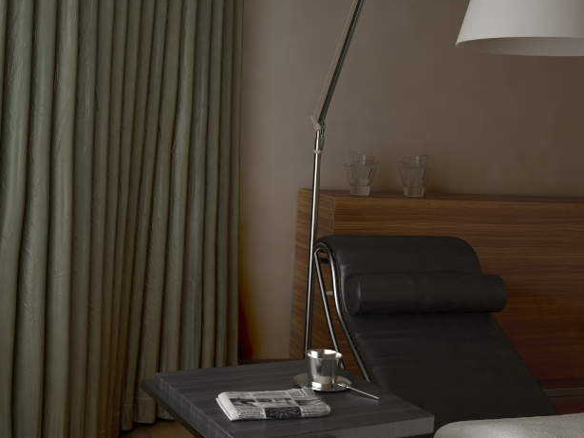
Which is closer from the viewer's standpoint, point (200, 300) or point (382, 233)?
point (200, 300)

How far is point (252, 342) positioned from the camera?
3935mm

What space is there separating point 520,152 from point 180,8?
2.07 meters

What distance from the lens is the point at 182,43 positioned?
10.4ft

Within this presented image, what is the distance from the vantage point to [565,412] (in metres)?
3.82

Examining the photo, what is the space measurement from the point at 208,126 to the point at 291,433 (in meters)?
1.76

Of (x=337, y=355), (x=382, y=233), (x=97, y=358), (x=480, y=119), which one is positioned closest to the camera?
(x=337, y=355)

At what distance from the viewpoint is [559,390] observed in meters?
4.05

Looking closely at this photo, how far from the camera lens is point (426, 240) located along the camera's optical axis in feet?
10.2

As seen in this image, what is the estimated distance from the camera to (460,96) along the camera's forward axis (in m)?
4.18

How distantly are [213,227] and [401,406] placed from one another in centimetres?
151

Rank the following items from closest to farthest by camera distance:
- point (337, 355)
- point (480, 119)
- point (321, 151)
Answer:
point (337, 355), point (321, 151), point (480, 119)

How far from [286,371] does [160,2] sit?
145cm

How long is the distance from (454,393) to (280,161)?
155 cm

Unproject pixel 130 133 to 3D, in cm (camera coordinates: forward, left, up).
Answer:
(286, 56, 29)

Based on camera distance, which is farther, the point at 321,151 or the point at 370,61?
the point at 370,61

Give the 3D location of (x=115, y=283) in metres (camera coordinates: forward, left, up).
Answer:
(2.90, 0.61, -0.22)

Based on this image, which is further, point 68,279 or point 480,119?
point 480,119

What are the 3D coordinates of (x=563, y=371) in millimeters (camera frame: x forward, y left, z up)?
(4030, -1250, -699)

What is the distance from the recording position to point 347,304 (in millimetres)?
2832

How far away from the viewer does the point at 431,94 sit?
4.12 meters

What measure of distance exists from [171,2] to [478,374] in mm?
1689

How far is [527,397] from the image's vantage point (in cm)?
272
